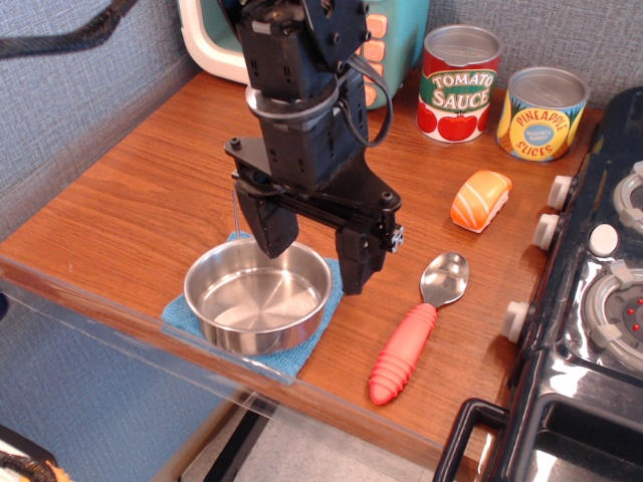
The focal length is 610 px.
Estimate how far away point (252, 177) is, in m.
0.32
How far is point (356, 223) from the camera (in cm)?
28.3
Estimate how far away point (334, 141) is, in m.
0.28
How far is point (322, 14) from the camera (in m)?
0.23
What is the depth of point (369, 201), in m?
0.27
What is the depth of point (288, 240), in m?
0.35
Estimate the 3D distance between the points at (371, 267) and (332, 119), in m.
0.09
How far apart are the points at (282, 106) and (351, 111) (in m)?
0.04
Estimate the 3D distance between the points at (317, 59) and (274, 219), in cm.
10.9
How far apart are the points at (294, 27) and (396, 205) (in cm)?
8.7
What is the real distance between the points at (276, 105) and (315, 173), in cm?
3.8
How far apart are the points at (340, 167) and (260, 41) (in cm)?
7.4
